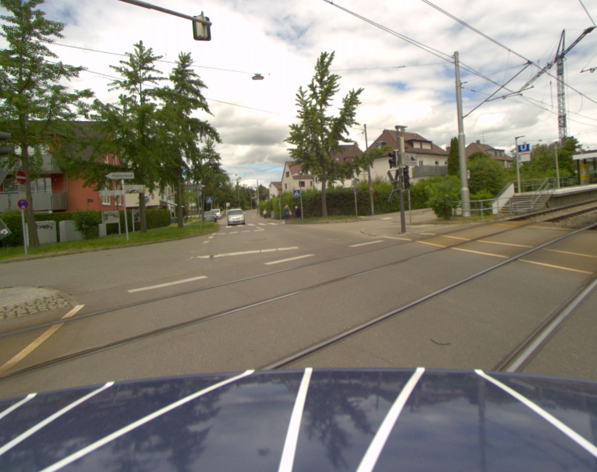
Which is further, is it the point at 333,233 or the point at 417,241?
the point at 333,233

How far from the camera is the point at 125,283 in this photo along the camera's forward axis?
787 cm

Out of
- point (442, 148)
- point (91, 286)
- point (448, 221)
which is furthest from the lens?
point (442, 148)

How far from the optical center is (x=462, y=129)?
1659cm

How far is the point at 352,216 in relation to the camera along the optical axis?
29.6m

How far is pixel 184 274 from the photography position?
8470 millimetres

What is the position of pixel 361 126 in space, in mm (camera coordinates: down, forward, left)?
(-8443, 24672, -4919)

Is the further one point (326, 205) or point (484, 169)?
point (326, 205)

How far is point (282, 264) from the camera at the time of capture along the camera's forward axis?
8.65m

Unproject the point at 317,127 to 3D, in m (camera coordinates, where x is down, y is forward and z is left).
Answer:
(-7.98, 23.61, -1.45)

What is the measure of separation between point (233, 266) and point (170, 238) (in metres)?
10.6

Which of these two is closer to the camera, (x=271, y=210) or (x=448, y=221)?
(x=448, y=221)

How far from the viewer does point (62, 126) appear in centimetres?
1345

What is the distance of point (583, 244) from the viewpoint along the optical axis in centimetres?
864

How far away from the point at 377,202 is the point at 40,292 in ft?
87.9

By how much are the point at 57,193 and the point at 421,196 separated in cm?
3218

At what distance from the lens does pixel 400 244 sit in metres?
10.8

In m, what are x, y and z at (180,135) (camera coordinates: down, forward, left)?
(-6.77, 21.97, 7.88)

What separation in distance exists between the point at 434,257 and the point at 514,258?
67.5 inches

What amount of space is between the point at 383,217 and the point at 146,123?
19.1 m

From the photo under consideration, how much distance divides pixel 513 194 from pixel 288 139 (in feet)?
53.8

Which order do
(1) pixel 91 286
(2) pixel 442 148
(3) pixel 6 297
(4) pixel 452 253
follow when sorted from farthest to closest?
(2) pixel 442 148
(4) pixel 452 253
(1) pixel 91 286
(3) pixel 6 297

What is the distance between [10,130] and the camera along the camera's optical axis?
14.0m
